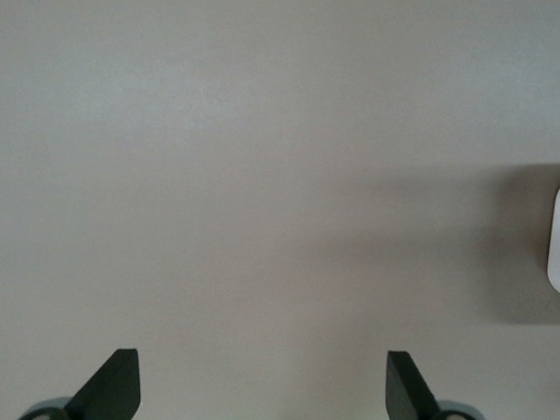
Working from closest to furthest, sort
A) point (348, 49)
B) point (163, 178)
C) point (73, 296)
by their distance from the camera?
point (348, 49) → point (163, 178) → point (73, 296)

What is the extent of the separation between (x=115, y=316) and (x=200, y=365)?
0.530ft

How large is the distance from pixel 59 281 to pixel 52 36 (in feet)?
1.235

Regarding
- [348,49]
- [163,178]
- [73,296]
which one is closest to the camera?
[348,49]

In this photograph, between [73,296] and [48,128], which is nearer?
[48,128]

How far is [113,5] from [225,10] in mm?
160

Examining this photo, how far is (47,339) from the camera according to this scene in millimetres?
706

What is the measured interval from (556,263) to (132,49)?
699mm

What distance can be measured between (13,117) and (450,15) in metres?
0.660

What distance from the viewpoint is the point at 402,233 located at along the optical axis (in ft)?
2.130

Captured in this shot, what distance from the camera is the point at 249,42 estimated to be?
607 millimetres

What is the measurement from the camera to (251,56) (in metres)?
0.611

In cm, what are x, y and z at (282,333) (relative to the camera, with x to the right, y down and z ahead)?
(0.5, 20.3, 68.8)

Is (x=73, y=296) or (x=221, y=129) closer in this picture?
(x=221, y=129)

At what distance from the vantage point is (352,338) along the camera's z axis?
2.246ft

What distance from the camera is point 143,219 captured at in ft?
2.170

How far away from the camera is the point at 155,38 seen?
61.1 cm

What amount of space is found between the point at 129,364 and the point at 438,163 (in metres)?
0.577

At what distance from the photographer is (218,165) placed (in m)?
0.641

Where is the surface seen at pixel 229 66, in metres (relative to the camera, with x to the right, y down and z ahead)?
(-0.073, -0.208, 0.614)

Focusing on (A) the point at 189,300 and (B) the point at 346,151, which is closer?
(B) the point at 346,151

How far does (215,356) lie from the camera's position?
2.297ft

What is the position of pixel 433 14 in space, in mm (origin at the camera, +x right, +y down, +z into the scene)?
(217, -276, 590)
